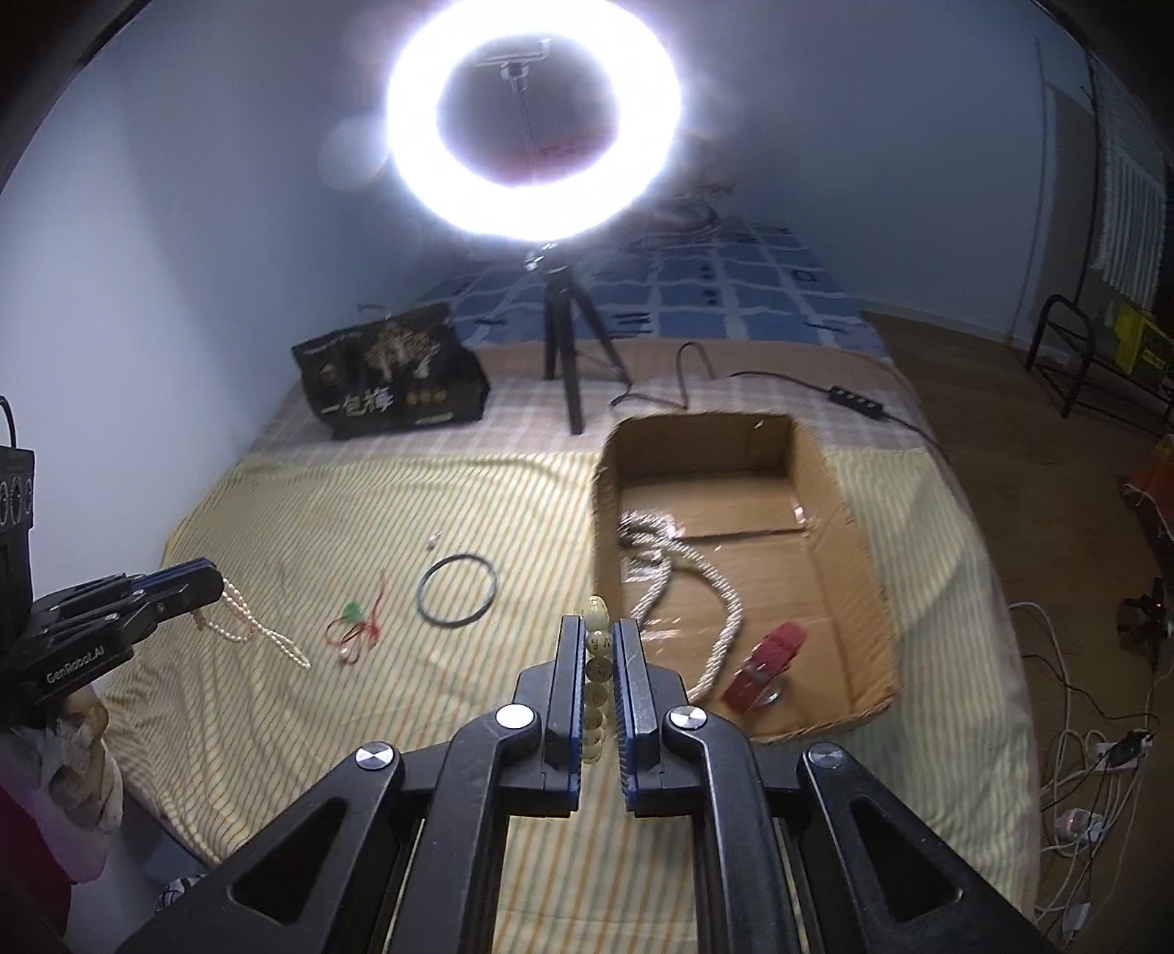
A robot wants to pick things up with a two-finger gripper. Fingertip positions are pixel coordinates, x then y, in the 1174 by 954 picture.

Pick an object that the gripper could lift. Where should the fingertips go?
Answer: [[737, 653], [789, 693]]

